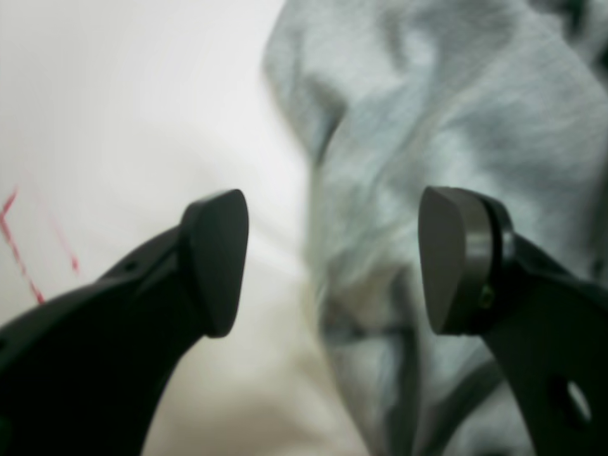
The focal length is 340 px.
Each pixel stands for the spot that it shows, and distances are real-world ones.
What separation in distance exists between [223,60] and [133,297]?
227 mm

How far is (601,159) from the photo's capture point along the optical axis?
0.140m

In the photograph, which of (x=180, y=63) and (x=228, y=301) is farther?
(x=180, y=63)

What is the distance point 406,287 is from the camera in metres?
0.185

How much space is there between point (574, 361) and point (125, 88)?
1.171ft

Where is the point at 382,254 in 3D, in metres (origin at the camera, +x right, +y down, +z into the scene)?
(0.044, 0.015, 0.189)

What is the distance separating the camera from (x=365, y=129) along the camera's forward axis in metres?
0.200

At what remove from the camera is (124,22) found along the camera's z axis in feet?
1.014

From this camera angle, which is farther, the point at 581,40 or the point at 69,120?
the point at 69,120

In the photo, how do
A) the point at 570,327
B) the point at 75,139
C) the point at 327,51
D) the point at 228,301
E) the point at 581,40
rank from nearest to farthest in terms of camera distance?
1. the point at 570,327
2. the point at 228,301
3. the point at 581,40
4. the point at 327,51
5. the point at 75,139

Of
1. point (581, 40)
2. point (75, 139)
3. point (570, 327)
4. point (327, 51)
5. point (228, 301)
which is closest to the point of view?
point (570, 327)

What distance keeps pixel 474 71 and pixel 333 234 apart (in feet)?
0.387

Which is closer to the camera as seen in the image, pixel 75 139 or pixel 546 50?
pixel 546 50

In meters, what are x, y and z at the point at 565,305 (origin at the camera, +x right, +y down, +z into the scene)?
(0.048, 0.014, 0.058)

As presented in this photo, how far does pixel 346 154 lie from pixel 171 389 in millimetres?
254

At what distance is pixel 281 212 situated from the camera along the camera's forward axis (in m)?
0.236

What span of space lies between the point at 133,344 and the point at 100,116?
32.8 centimetres

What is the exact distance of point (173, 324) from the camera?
8.2 centimetres

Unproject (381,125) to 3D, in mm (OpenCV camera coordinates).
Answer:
(45, -60, 197)

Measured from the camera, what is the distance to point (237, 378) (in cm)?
27.0

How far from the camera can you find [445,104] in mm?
177

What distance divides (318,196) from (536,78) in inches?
5.20

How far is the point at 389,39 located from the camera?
191 mm
